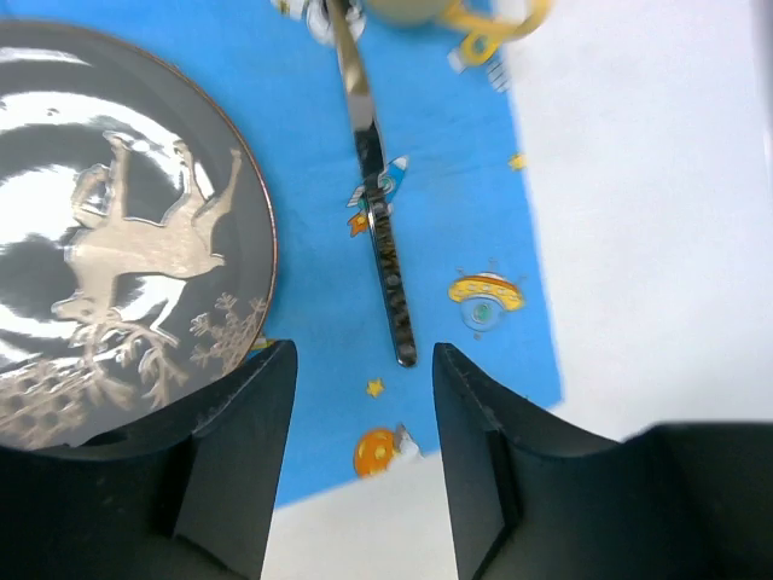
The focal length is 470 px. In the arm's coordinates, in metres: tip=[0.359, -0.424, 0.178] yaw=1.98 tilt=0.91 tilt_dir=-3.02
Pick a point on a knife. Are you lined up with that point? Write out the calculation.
Knife: at (368, 145)
Where the gripper would land if lowered straight down: (289, 319)
Gap right in the picture ≈ 0.047 m
Gap up in the picture ≈ 0.109 m
Picture right, in the arm's axes = (cos(yaw), sin(yaw)) = (cos(1.98), sin(1.98)) = (-0.398, 0.917)
Picture up, in the arm's axes = (-sin(yaw), cos(yaw)) = (-0.917, -0.398)
Move = gap right × picture right + gap up × picture up = 0.047 × (-0.398, 0.917) + 0.109 × (-0.917, -0.398) = (-0.119, 0.000) m
New position = tip + move = (0.359, -0.424) + (-0.119, 0.000) = (0.240, -0.424) m
Distance to move = √((-0.119)² + 0.000²) = 0.119 m
Lined up (within 0.02 m)? 0.119 ≥ 0.02, so no
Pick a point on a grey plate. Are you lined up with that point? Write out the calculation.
Grey plate: at (138, 230)
Where the gripper would land if lowered straight down: (289, 319)
Gap right in the picture ≈ -0.084 m
Gap up in the picture ≈ 0.051 m
Picture right, in the arm's axes = (cos(yaw), sin(yaw)) = (cos(1.98), sin(1.98)) = (-0.398, 0.917)
Picture up, in the arm's axes = (-sin(yaw), cos(yaw)) = (-0.917, -0.398)
Move = gap right × picture right + gap up × picture up = -0.084 × (-0.398, 0.917) + 0.051 × (-0.917, -0.398) = (-0.013, -0.097) m
New position = tip + move = (0.359, -0.424) + (-0.013, -0.097) = (0.346, -0.521) m
Distance to move = √((-0.013)² + (-0.097)²) = 0.098 m
Lined up (within 0.02 m)? 0.098 ≥ 0.02, so no
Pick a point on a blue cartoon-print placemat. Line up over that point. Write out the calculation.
Blue cartoon-print placemat: at (261, 54)
Where the gripper would land if lowered straight down: (289, 319)
Gap right in the picture ≈ -0.019 m
Gap up in the picture ≈ 0.158 m
Picture right, in the arm's axes = (cos(yaw), sin(yaw)) = (cos(1.98), sin(1.98)) = (-0.398, 0.917)
Picture up, in the arm's axes = (-sin(yaw), cos(yaw)) = (-0.917, -0.398)
Move = gap right × picture right + gap up × picture up = -0.019 × (-0.398, 0.917) + 0.158 × (-0.917, -0.398) = (-0.137, -0.080) m
New position = tip + move = (0.359, -0.424) + (-0.137, -0.080) = (0.222, -0.504) m
Distance to move = √((-0.137)² + (-0.080)²) = 0.159 m
Lined up before moving (within 0.02 m)? 0.159 ≥ 0.02, so no
